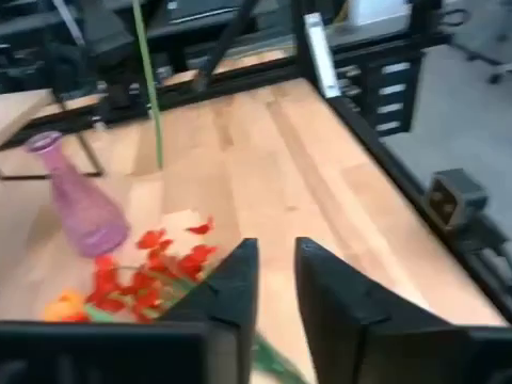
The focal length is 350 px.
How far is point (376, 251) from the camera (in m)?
0.35
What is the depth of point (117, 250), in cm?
41.1
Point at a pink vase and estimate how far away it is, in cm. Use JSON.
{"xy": [91, 214], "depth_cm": 39.0}
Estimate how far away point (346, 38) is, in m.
0.71
